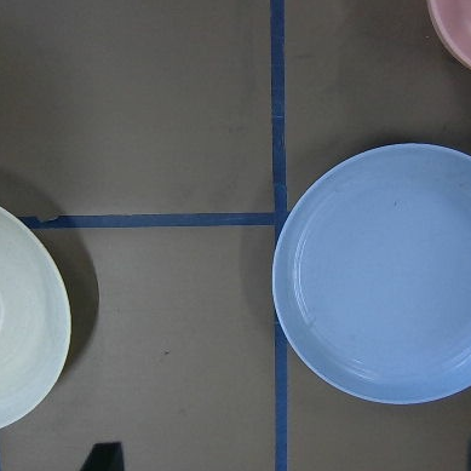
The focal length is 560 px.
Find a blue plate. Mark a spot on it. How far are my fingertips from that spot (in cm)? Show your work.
Where the fingertips would meet: at (293, 456), depth: about 16.0 cm
Blue plate: at (406, 271), depth: about 44.6 cm
Forward = object depth - fingertip depth = 44.6 - 16.0 = 28.6 cm
Right of the fingertips: about 10.9 cm
Down from the fingertips: about -3.9 cm
Distance = sqrt(forward^2 + right^2 + down^2) = sqrt(28.6^2 + 10.9^2 + (-3.9)^2) = 30.9 cm
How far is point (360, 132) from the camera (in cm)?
43.0
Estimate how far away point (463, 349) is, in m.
0.451
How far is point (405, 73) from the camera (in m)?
0.421
